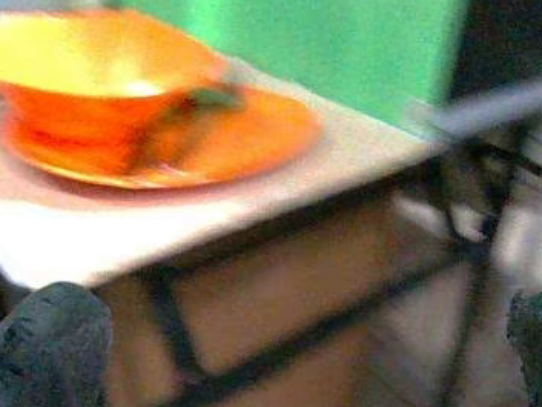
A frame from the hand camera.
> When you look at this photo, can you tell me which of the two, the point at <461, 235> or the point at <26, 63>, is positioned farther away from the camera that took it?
point at <461, 235>
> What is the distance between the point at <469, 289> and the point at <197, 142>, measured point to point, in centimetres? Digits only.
51.3
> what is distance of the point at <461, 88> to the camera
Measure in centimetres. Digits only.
50.3
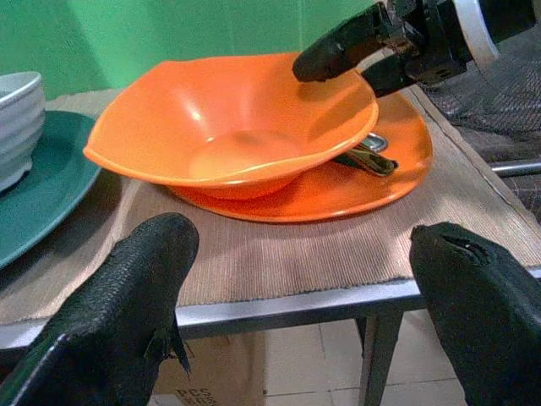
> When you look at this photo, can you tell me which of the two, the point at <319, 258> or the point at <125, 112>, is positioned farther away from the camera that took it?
point at <125, 112>
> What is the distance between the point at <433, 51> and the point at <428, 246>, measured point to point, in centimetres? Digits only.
13.8
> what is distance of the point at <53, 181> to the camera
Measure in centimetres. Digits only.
26.3
